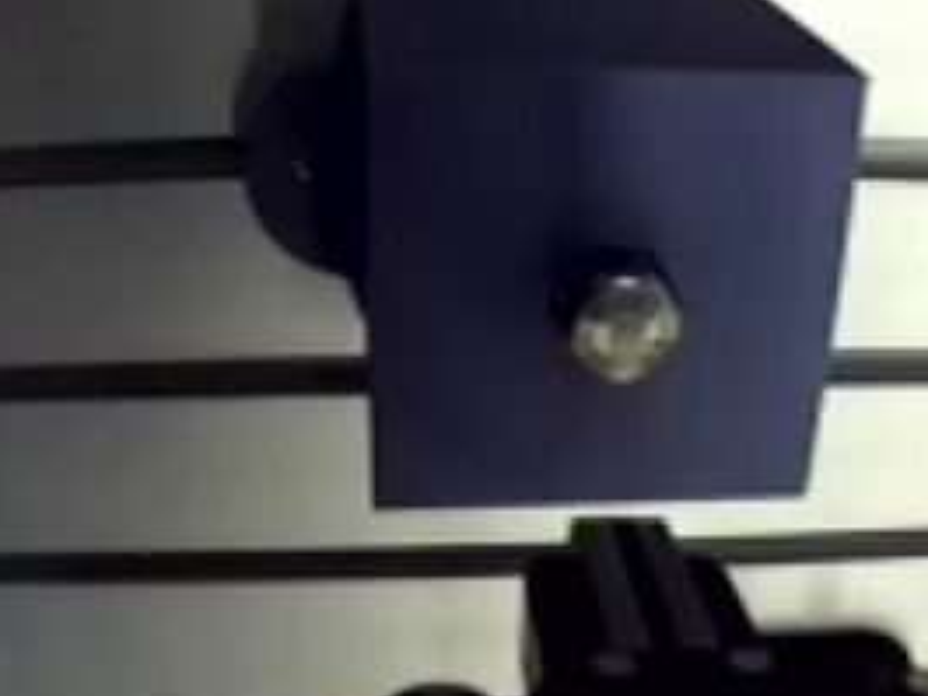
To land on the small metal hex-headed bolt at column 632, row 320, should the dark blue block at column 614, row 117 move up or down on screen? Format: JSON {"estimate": "down"}
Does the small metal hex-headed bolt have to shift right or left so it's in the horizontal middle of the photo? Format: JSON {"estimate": "left"}
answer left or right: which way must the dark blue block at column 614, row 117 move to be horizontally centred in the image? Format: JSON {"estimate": "left"}
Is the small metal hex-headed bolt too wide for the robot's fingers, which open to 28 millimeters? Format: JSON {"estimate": false}
